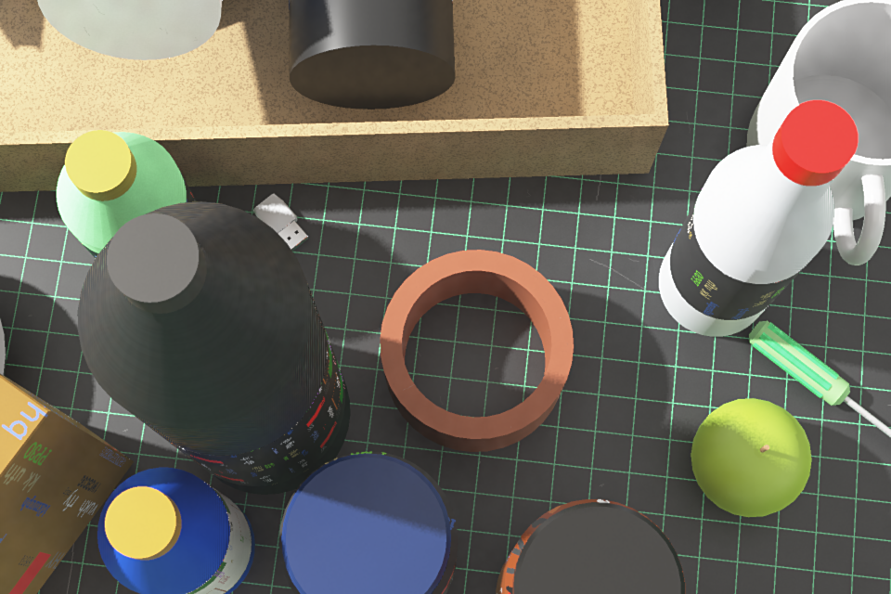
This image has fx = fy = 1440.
<question>Does the USB stick @ (281, 220) lie beyond 24 inches of the camera? Write 1 for yes and 0 for no.</question>
<answer>1</answer>
<question>Let me know the depth of the mug @ (856, 83). Tell me briefly.</question>
<answer>The camera is 32.0 inches from the mug @ (856, 83).</answer>
<question>Where along the depth axis is the bottle @ (174, 535), counting from the camera? Tell me briefly.</question>
<answer>Close to 24.1 inches.</answer>
<question>How far is the spot at pixel (41, 6) from me, looking through this camera? Tell me briefly.</question>
<answer>About 27.7 inches from the camera.</answer>
<question>Less than 50 inches from the camera: is that where the spot at pixel (128, 183) is? Write 1 for yes and 0 for no.</question>
<answer>1</answer>
<question>Say the depth of the spot at pixel (858, 65). Tell me briefly.</question>
<answer>The depth is 31.3 inches.</answer>
<question>If I'm looking through this camera, how far away is the spot at pixel (347, 145)? Tell me briefly.</question>
<answer>29.3 inches, roughly.</answer>
